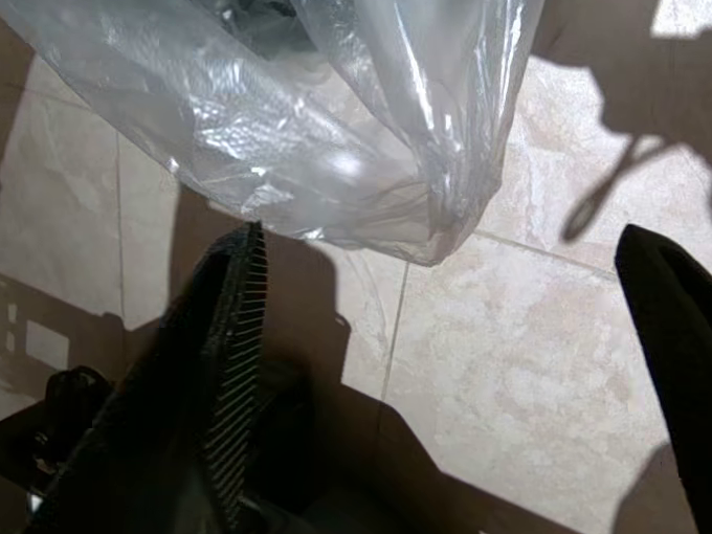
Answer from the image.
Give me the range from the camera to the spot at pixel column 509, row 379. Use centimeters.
54.5 cm
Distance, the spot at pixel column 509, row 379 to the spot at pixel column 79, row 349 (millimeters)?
510 mm
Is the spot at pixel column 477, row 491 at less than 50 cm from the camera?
no
